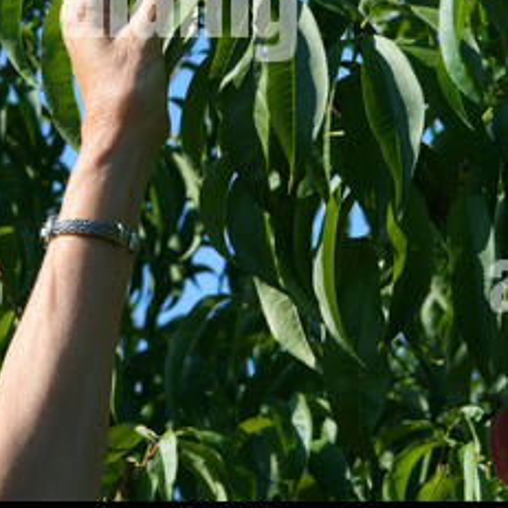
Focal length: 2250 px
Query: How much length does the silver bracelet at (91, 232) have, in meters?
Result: 0.05
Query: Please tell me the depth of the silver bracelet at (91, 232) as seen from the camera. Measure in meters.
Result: 1.26
